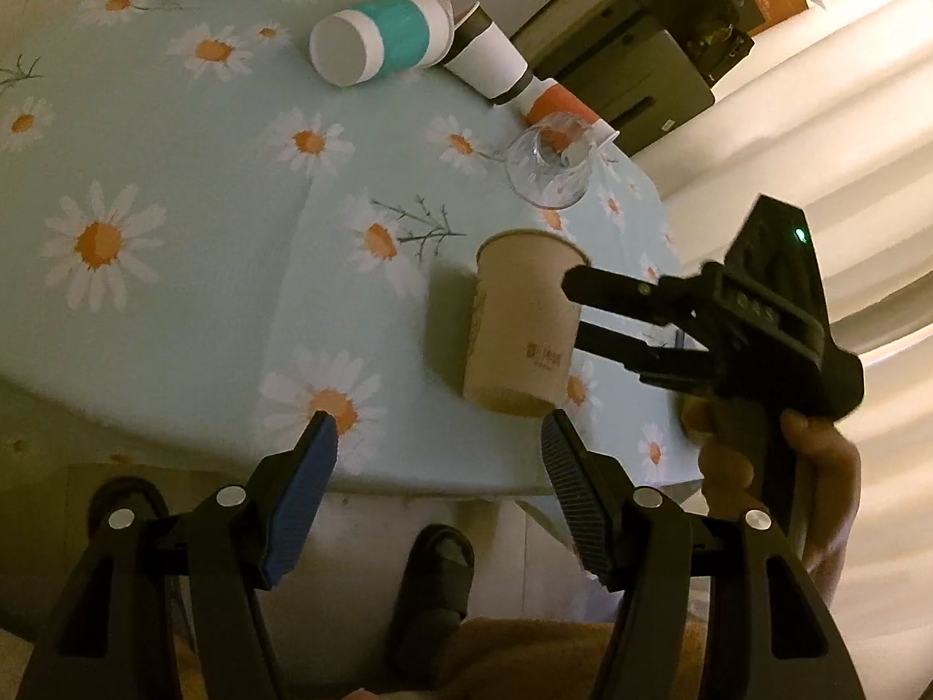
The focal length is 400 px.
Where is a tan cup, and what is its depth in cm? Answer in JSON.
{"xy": [522, 325], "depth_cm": 19.3}
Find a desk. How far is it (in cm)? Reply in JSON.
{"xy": [179, 175], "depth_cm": 16.1}
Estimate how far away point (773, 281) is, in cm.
16.0
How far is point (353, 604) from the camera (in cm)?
49.0
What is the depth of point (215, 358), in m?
0.15
